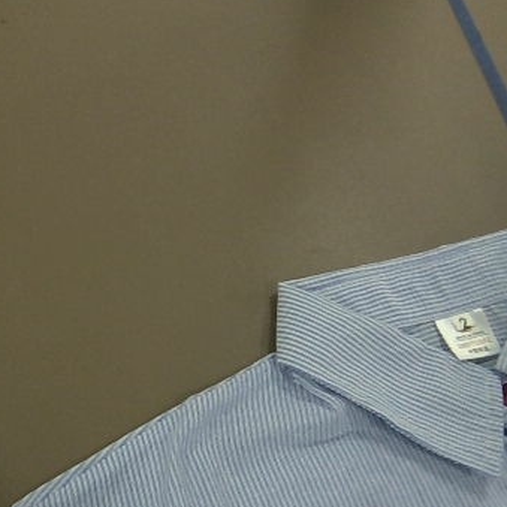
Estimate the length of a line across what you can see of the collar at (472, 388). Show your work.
Actual size ~ 11.7 cm
Endpoints: (437, 249), (495, 475)
Size in pixels = sqrt((495 - 437)**2 + (475 - 249)**2) = 233 px
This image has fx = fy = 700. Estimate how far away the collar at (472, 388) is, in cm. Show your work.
Depth = focal length * actual size / size in pixels = 700 * 11.7 / 233 = 35.2 cm
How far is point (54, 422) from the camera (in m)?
0.31
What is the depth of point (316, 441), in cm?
31.1
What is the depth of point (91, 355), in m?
0.33
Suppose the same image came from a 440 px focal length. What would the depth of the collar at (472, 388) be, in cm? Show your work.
Depth = focal length * actual size / size in pixels = 440 * 11.7 / 233 = 22.1 cm
